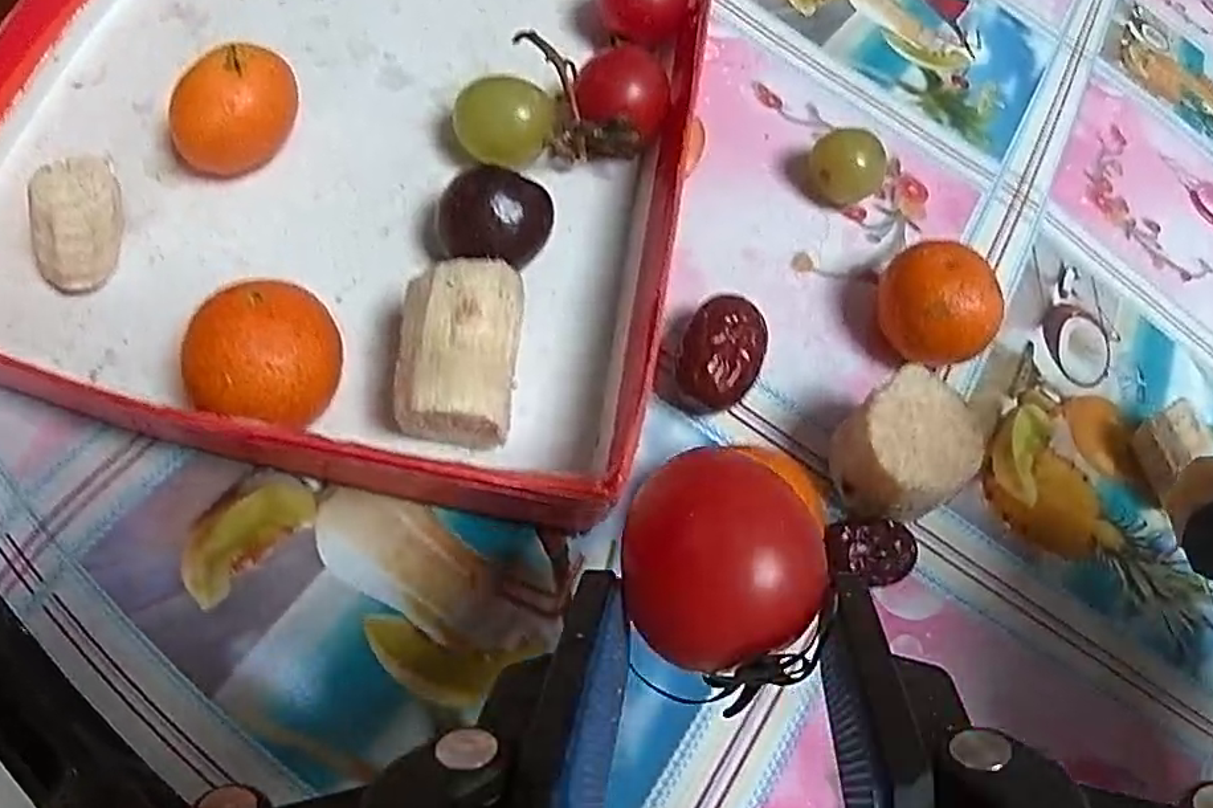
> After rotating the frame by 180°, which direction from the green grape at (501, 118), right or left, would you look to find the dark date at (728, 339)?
Left.
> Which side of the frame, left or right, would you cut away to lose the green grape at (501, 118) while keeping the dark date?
Left.
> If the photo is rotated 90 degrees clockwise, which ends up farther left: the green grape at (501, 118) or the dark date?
The dark date.
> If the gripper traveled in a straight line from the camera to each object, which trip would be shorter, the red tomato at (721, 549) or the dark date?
The red tomato.
